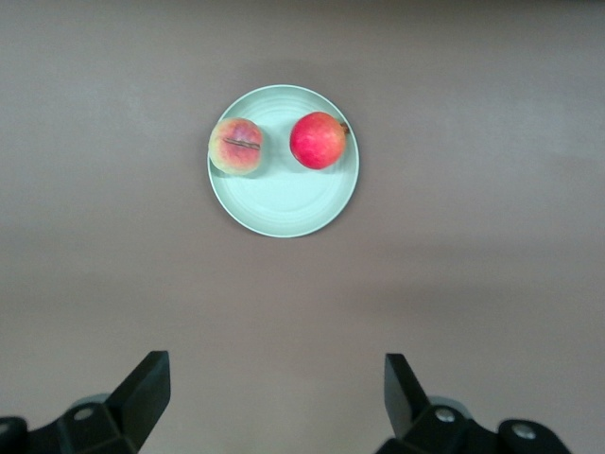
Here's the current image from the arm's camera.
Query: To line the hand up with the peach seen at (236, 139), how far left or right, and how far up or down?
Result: Just 0.080 m left and 0.142 m up.
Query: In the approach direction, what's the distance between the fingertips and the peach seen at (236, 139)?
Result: 0.363 m ahead.
